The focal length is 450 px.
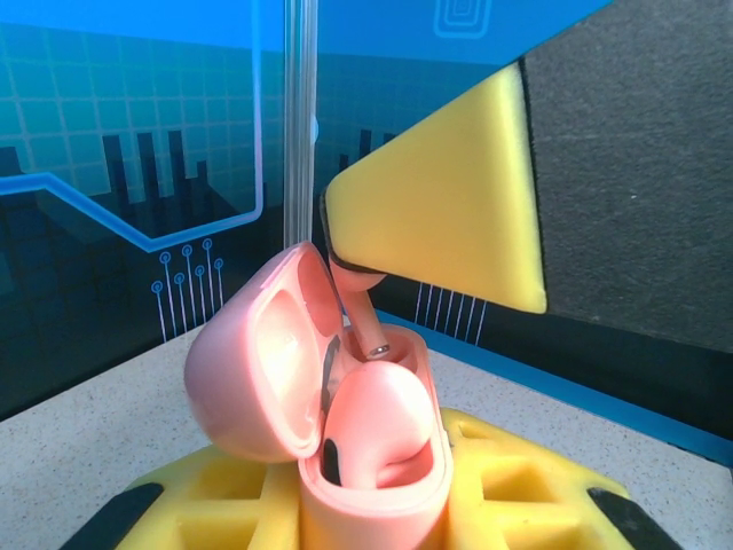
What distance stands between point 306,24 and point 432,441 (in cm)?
74.7

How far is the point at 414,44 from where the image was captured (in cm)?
62.4

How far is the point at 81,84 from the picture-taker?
48.1 centimetres

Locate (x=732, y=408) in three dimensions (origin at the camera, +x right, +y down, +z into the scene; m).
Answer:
(0.455, 0.167, 0.549)

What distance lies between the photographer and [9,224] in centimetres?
45.9

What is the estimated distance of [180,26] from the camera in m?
0.555

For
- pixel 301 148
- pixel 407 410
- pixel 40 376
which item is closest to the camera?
pixel 407 410

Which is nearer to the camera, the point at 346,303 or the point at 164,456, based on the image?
the point at 346,303

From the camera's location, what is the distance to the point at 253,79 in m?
0.674

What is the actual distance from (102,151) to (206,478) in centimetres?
56.2

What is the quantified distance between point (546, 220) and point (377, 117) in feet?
2.201

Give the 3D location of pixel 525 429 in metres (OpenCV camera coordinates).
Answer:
(0.194, 0.189, 0.542)

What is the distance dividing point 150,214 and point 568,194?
0.620m

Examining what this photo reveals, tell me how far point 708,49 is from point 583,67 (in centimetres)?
1.4

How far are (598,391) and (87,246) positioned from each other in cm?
70.6

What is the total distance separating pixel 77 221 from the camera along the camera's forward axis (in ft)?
1.689

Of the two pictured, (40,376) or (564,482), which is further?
(40,376)

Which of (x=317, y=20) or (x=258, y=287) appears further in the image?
(x=317, y=20)

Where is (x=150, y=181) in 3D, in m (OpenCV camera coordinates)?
(-0.282, -0.121, 0.578)

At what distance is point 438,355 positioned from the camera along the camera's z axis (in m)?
0.674

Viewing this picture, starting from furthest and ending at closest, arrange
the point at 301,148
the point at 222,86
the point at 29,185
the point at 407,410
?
the point at 301,148 → the point at 222,86 → the point at 29,185 → the point at 407,410

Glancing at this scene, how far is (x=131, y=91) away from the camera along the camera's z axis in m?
0.527

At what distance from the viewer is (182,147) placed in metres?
0.605
